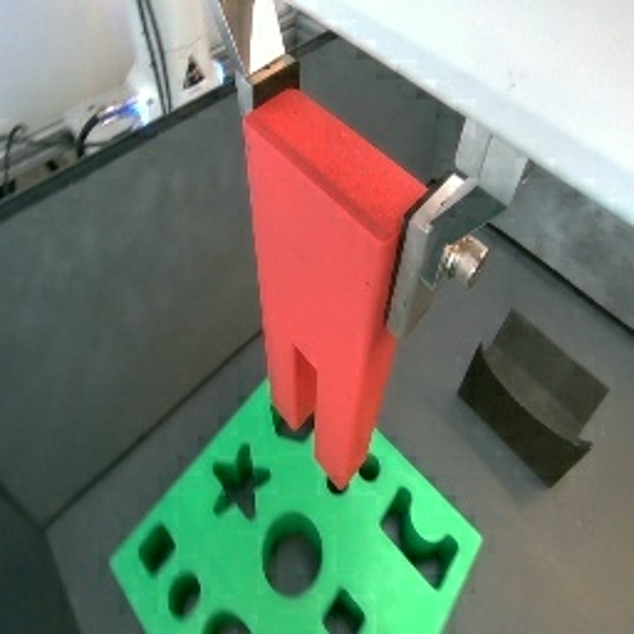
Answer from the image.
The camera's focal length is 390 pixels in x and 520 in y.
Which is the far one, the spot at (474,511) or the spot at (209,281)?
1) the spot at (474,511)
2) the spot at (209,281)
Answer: 2) the spot at (209,281)
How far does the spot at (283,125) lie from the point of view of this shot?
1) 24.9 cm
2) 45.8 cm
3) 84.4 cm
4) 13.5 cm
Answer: 4) 13.5 cm
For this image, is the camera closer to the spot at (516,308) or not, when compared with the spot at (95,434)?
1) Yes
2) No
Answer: 2) No
